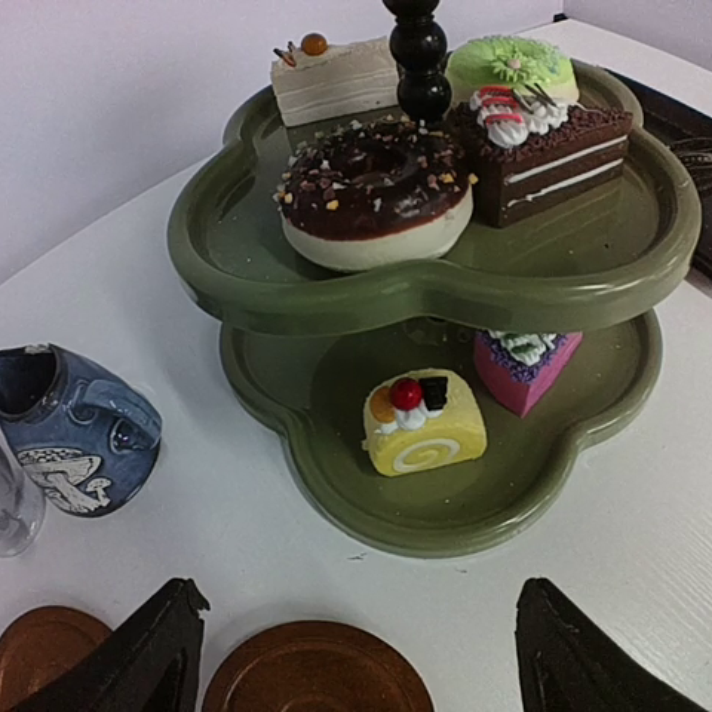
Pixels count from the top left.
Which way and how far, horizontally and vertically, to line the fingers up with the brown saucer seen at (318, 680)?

Aiming the tool tip at the brown saucer seen at (318, 680) without moving forward requires 2.0 cm left and 13.5 cm down.

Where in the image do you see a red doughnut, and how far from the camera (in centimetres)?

There isn't a red doughnut in this view.

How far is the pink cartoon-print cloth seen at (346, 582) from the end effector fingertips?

No pink cartoon-print cloth in view, so I can't say.

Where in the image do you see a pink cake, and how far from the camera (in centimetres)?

(525, 368), 25.5 cm

